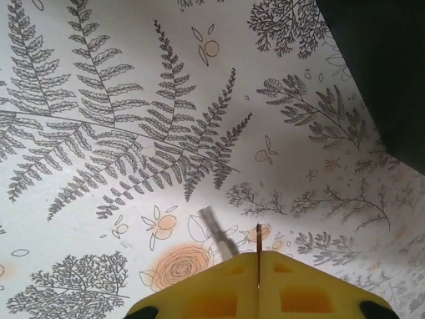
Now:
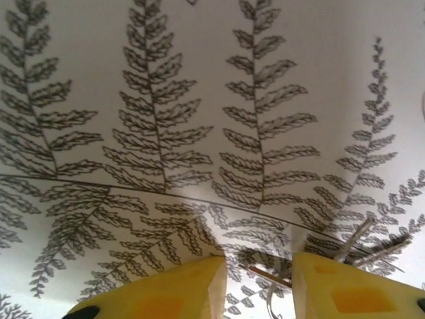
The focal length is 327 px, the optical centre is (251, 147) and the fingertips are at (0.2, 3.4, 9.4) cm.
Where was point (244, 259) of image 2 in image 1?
[115, 161]
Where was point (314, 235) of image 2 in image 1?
[159, 143]
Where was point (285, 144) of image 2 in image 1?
[118, 82]
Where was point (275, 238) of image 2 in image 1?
[132, 145]
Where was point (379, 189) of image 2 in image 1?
[193, 110]
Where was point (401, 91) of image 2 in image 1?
[182, 48]
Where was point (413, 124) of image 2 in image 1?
[199, 67]
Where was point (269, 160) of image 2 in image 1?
[111, 93]
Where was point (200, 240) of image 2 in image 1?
[81, 147]
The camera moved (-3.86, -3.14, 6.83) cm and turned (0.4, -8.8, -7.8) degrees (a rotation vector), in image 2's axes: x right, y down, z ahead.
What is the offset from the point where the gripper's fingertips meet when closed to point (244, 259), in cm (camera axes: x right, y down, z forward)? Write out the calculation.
Same point in image 1: (115, 161)
Lens distortion: small
Corrected for the turn = (115, 161) rotated by (-0.4, 8.8, 7.8) degrees = (170, 148)
Disparity in y = 148 - 259 = -111 px
Pixels from centre = 148 - 147 = 1 px
Depth = (focal length · move down - pixels from centre · move ahead) / disparity = (327 · (-3.14) - 1 · 6.83) / (-111) = (-1026.78 - 6.83) / (-111) = -1033.61 / (-111) = 9.3 cm
Right of the camera = (x - centre x) · depth / focal length = (244 - 251) · 9.3 / 327 = -0.2 cm
Down from the camera = (y - centre y) · depth / focal length = (259 - 147) · 9.3 / 327 = 3.2 cm
From the fingertips = (right, down, depth) - fingertips = (-0.2, 3.2, 9.3) - (0.2, 3.4, 9.4) = (-0.4, -0.2, -0.1) cm
Between the fingers? yes
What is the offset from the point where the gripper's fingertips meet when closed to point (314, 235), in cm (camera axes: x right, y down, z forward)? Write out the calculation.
Same point in image 1: (159, 143)
Lens distortion: small
Corrected for the turn = (159, 143) rotated by (-0.4, 8.8, 7.8) degrees = (212, 137)
Disparity in x = 212 - 314 = -102 px
Pixels from centre = 212 - 251 = -39 px
Depth = (focal length · move right - pixels from centre · move ahead) / disparity = (327 · (-3.86) - (-39) · 6.83) / (-102) = (-1262.22 - (-266.37)) / (-102) = -995.85 / (-102) = 9.8 cm
Right of the camera = (x - centre x) · depth / focal length = (314 - 251) · 9.8 / 327 = 1.9 cm
Down from the camera = (y - centre y) · depth / focal length = (235 - 147) · 9.8 / 327 = 2.6 cm
From the fingertips = (right, down, depth) - fingertips = (1.9, 2.6, 9.8) - (0.2, 3.4, 9.4) = (1.7, -0.8, 0.4) cm
Between the fingers? maybe
